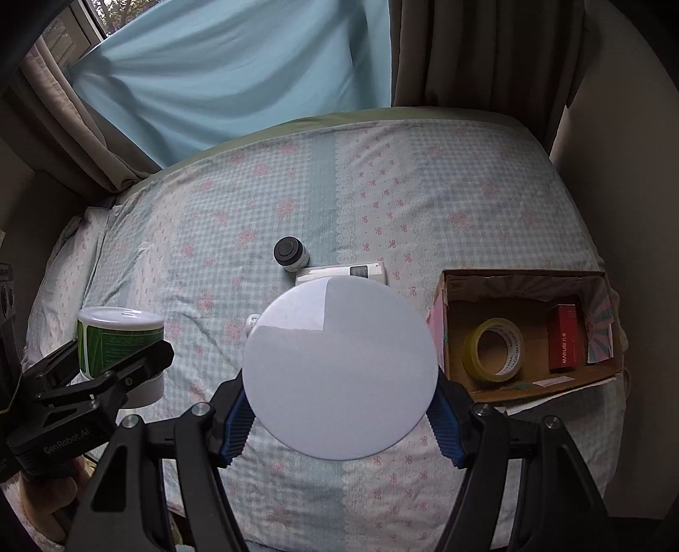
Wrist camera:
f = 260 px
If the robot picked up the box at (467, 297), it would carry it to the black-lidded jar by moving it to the left in the frame.
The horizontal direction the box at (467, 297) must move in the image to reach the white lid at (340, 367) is left.
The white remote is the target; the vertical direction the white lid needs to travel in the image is up.
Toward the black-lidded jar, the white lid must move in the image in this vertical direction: up.
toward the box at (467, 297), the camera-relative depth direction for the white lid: farther
